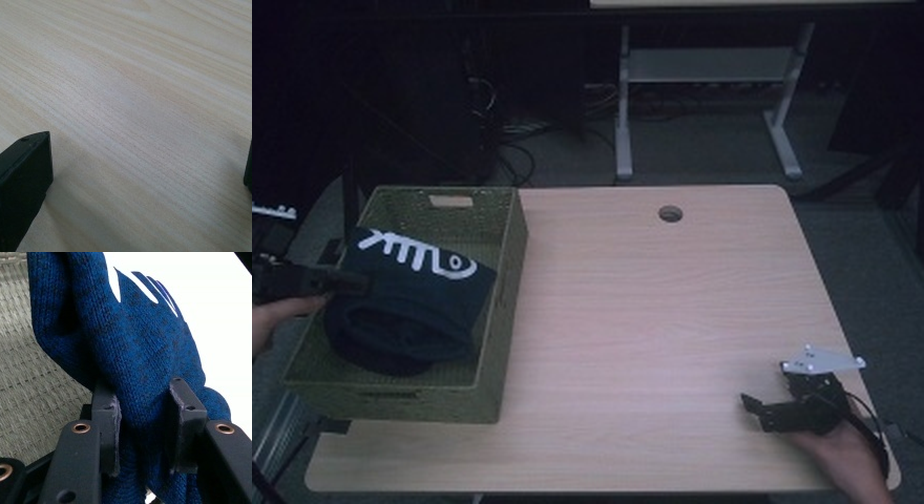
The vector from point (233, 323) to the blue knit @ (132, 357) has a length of 53.1 cm.
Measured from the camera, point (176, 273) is 52.2 cm away.
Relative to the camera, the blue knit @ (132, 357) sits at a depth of 9.0 cm.
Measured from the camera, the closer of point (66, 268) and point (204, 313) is point (66, 268).
